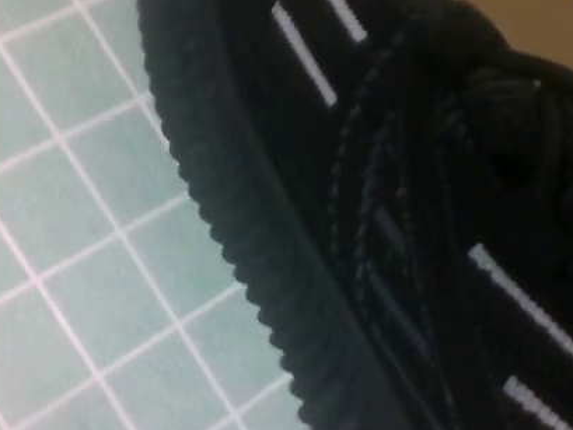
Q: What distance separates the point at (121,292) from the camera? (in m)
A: Approximately 0.381 m
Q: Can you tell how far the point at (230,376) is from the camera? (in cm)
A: Approximately 39.1 cm
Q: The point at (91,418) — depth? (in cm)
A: Approximately 36.7 cm
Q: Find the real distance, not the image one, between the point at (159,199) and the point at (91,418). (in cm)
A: Approximately 10.1 cm
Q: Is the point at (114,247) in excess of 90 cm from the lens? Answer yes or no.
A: No
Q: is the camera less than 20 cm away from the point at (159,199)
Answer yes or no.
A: No
